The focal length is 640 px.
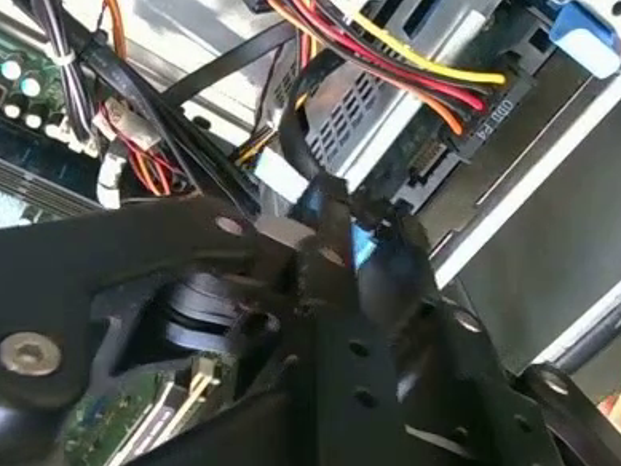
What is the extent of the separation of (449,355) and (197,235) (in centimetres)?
4.7

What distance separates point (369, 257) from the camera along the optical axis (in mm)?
147

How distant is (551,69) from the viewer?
0.15 meters

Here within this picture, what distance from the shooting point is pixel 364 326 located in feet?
0.31

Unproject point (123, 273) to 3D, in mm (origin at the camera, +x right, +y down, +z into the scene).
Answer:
(-26, 6, 87)

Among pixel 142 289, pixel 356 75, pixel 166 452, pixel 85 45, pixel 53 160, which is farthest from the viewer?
pixel 53 160

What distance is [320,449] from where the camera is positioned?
0.07 meters

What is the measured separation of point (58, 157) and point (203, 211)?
199 mm

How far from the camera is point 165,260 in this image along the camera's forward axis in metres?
0.09

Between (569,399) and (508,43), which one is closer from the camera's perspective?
(569,399)

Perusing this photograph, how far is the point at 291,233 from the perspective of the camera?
12.4 centimetres

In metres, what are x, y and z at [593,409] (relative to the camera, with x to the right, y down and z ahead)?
(0.051, 0.032, 0.112)

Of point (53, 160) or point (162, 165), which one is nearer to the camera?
point (162, 165)

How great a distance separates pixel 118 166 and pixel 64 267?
0.16m

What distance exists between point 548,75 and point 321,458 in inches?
4.80

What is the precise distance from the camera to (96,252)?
88 mm

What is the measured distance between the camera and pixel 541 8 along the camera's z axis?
150 millimetres
